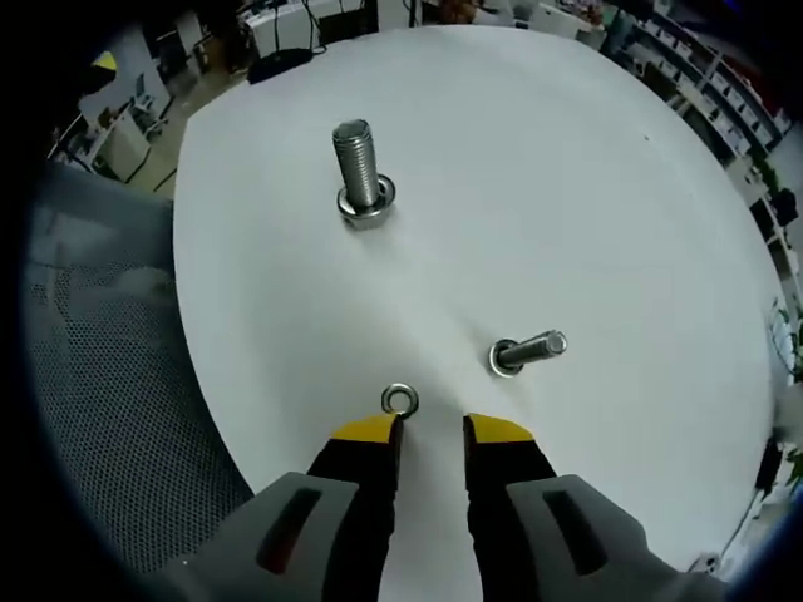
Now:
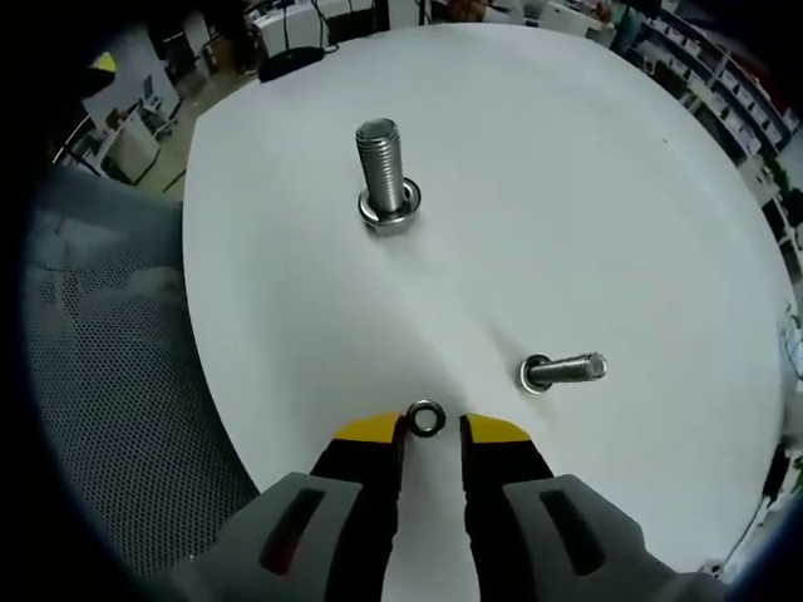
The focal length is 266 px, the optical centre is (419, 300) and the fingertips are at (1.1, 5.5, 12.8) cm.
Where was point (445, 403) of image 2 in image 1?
[420, 389]
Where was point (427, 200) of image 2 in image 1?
[403, 196]
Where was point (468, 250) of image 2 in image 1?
[442, 243]
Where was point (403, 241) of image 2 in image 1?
[379, 234]
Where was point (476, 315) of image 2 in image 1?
[448, 305]
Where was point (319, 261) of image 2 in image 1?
[301, 255]
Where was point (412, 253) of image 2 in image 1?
[388, 247]
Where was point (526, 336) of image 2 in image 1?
[498, 325]
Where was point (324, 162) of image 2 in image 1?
[306, 162]
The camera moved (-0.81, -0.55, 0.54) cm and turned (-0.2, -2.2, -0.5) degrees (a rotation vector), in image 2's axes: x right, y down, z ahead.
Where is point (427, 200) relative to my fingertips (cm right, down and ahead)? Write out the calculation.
Match in image 1: (403, 196)
Lens distortion: small
Without the rotation = (403, 196) rotated by (0.2, 2.2, 0.5) degrees = (414, 195)
Parallax in x = 414 − 427 = -13 px
Pixels from centre = 414 − 419 = -5 px
Depth = (focal length × move right − pixels from centre × move ahead) ÷ parallax = (266 × (-0.81) − (-5) × 0.54) ÷ (-13) = (-215.46 − (-2.7)) ÷ (-13) = -212.76 ÷ (-13) = 16.4 cm
Right of the camera ≈ 0.5 cm
Down from the camera ≈ -6.5 cm
From the fingertips = (right, down, depth) − fingertips = (0.5, -6.5, 16.4) − (1.1, 5.5, 12.8) = (-0.6, -12.0, 3.6) cm
Would closing now pinch that exact spot? no
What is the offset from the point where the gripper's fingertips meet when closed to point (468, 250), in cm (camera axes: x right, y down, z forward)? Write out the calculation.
Match in image 1: (442, 243)
Lens distortion: too large to triangulate
Depth by eye ≈ 15.4 cm
Right of the camera = (x − centre x) × depth ÷ focal length = (468 − 419) × 15.4 ÷ 266 = 2.8 cm
Down from the camera = (y − centre y) × depth ÷ focal length = (250 − 300) × 15.4 ÷ 266 = -2.9 cm
From the fingertips = (right, down, depth) − fingertips = (2.8, -2.9, 15.4) − (1.1, 5.5, 12.8) = (1.7, -8.4, 2.6) cm
Would closing now pinch that exact spot? no
